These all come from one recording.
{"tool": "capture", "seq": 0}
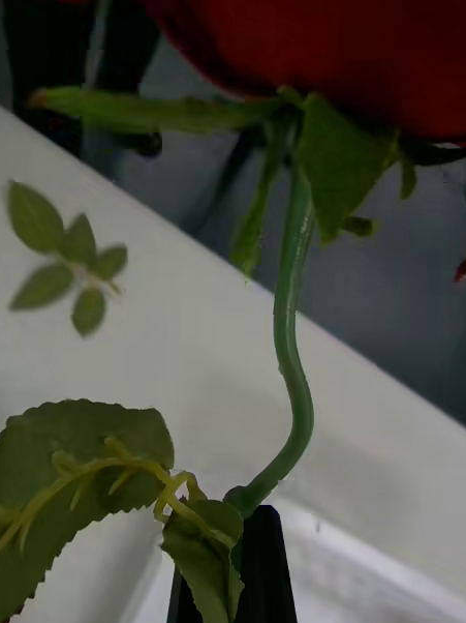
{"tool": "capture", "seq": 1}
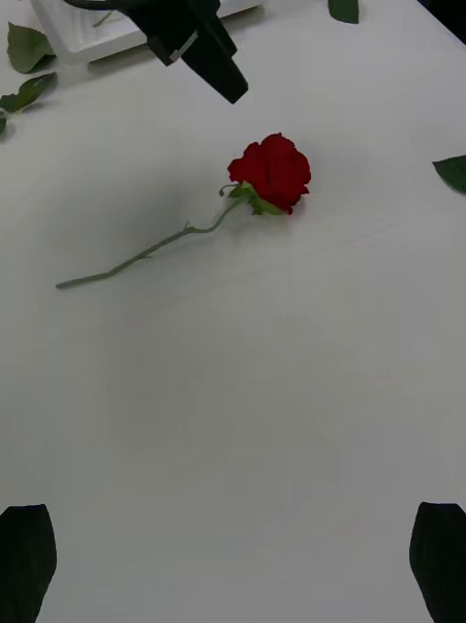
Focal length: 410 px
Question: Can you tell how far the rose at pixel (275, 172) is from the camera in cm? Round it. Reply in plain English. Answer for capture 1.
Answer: I'd estimate 41 cm.

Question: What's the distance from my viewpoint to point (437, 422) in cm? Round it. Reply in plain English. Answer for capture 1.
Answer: It's 34 cm away.

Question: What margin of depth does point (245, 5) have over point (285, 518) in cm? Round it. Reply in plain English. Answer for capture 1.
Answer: That's about 30 cm.

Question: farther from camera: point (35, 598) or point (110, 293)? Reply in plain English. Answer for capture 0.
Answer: It would be point (110, 293).

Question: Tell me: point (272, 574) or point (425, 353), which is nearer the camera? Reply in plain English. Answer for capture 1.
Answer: Pretty sure it's point (272, 574).

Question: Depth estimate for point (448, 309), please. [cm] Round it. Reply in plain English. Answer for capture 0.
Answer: It's roughly 162 cm from the lens.

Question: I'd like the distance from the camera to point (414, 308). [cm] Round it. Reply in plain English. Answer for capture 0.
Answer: The camera is 156 cm from point (414, 308).

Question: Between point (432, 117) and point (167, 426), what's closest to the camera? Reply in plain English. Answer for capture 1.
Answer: Point (167, 426) is nearer.

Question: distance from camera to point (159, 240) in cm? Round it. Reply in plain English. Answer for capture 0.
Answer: 42 cm.

